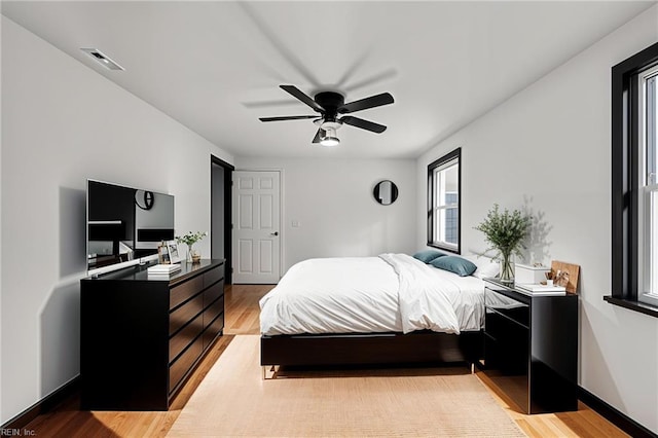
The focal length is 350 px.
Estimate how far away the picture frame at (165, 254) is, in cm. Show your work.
Edges: (163, 242), (165, 264)
Real span ≈ 17.6 cm
Span in pixels = √((165 − 163)² + (264 − 242)²) = 22 px
Distance from the camera = focal length × real span / span in pixels = 350 × 17.6 / 22 = 280.0 cm
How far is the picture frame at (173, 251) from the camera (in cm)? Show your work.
Edges: (171, 240), (175, 263)
Real span ≈ 20.1 cm
Span in pixels = √((175 − 171)² + (263 − 240)²) = 23 px
Distance from the camera = focal length × real span / span in pixels = 350 × 20.1 / 23 = 305.9 cm
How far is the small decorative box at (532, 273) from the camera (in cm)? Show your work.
Edges: (514, 270), (550, 271)
Real span ≈ 25.3 cm
Span in pixels = √((550 − 514)² + (271 − 270)²) = 36 px
Distance from the camera = focal length × real span / span in pixels = 350 × 25.3 / 36 = 246.0 cm
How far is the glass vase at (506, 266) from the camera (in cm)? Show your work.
Edges: (507, 252), (506, 283)
Real span ≈ 25.0 cm
Span in pixels = √((507 − 506)² + (283 − 252)²) = 31 px
Distance from the camera = focal length × real span / span in pixels = 350 × 25.0 / 31 = 282.3 cm
